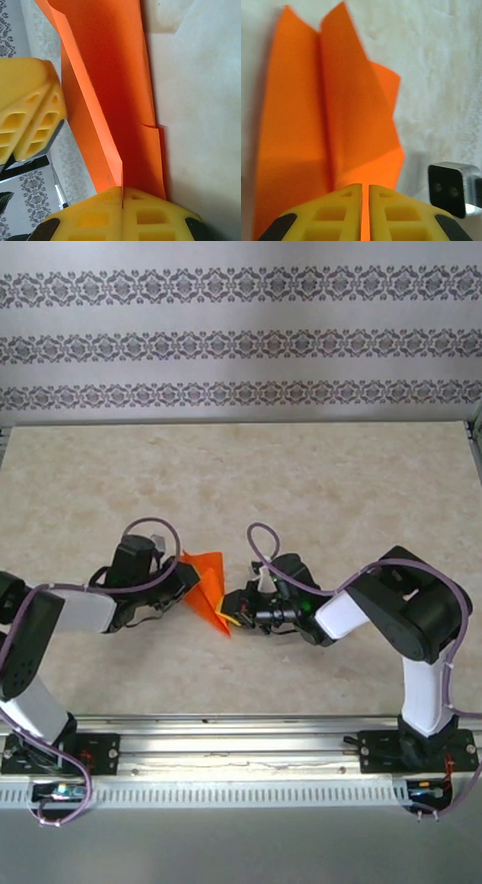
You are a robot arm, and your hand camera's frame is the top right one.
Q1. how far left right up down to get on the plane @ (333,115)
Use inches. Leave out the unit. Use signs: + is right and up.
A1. -0.6, 1.3

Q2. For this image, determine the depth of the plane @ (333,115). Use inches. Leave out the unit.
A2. 3.8

